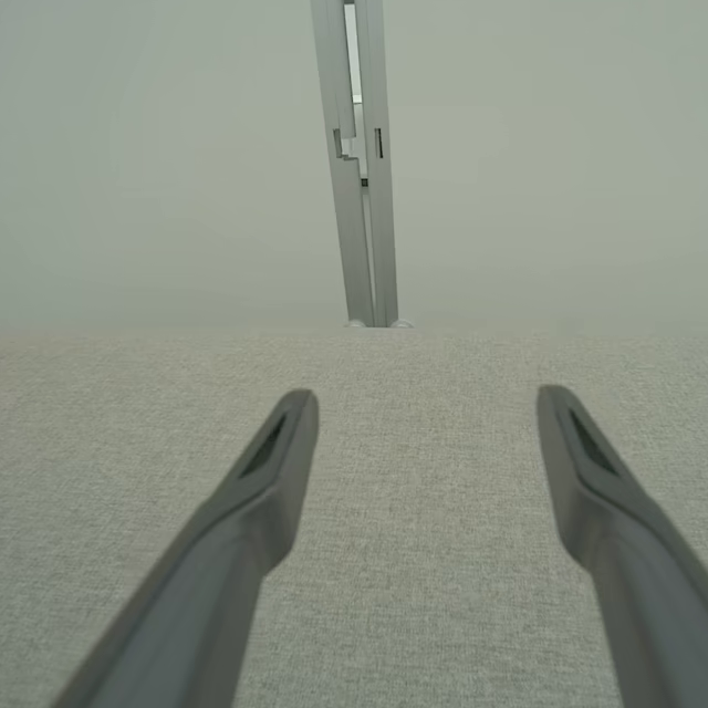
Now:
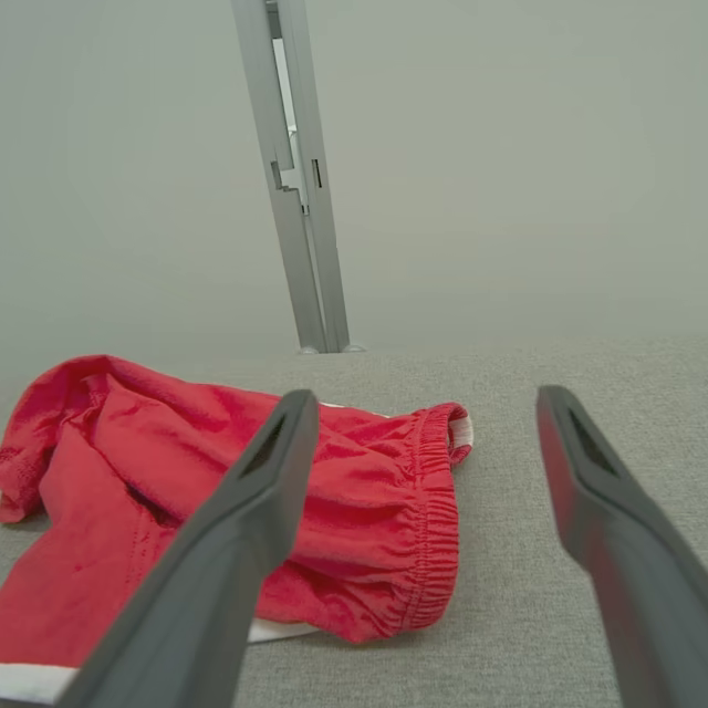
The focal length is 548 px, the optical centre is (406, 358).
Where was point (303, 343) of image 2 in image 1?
[351, 315]
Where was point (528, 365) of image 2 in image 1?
[595, 353]
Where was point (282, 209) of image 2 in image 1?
[340, 177]
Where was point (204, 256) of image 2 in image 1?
[258, 221]
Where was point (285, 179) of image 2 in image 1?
[346, 148]
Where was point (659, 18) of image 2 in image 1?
out of view
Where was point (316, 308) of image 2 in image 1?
[367, 281]
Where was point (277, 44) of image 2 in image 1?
[348, 10]
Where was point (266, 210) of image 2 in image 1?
[323, 178]
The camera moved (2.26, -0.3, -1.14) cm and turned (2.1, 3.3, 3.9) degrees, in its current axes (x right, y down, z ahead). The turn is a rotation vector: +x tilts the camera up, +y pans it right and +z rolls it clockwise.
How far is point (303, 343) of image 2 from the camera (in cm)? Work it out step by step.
Match in image 1: (351, 315)
Lens distortion: small
Without the rotation = (351, 315) rotated by (-2.1, -3.3, -3.9) degrees = (317, 340)
Shift in x = 317 - 303 = 14 px
Pixels from centre = 317 - 406 = -89 px
Depth = (focal length * move right - pixels from centre * move ahead) / shift = (548 * 2.26 - (-89) * (-1.14)) / 14 = (1238.48 - 101.46) / 14 = 1137.02 / 14 = 81.2 cm
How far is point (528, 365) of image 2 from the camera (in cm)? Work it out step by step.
Match in image 1: (595, 353)
Lens distortion: small
Without the rotation = (595, 353) rotated by (-2.1, -3.3, -3.9) degrees = (560, 361)
Shift in x = 560 - 528 = 32 px
Pixels from centre = 560 - 406 = 154 px
Depth = (focal length * move right - pixels from centre * move ahead) / shift = (548 * 2.26 - 154 * (-1.14)) / 32 = (1238.48 - (-175.56)) / 32 = 1414.04 / 32 = 44.2 cm
